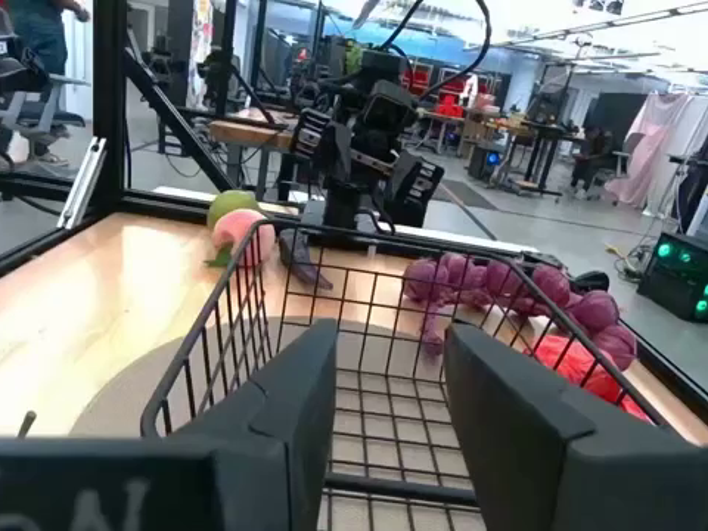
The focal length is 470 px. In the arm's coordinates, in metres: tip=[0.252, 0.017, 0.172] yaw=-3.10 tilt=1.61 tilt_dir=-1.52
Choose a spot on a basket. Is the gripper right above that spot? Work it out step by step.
Basket: pixel (396, 459)
Going straight down, the gripper lands: below the picture
Error right in the picture ≈ 0.058 m
Error up in the picture ≈ 0.188 m
Picture right, in the arm's axes = (cos(yaw), sin(yaw)) = (cos(-3.10), sin(-3.10)) = (-0.999, -0.042)
Picture up, in the arm's axes = (-sin(yaw), cos(yaw)) = (0.042, -0.999)
Move = error right × picture right + error up × picture up = 0.058 × (-0.999, -0.042) + 0.188 × (0.042, -0.999) = (-0.050, -0.190) m
Goal = tip + move = (0.252, 0.017) + (-0.050, -0.190) = (0.202, -0.173) m
Length of the move = √((-0.050)² + (-0.190)²) = 0.196 m
Lined up (within 0.02 m)? 0.196 ≥ 0.02, so no
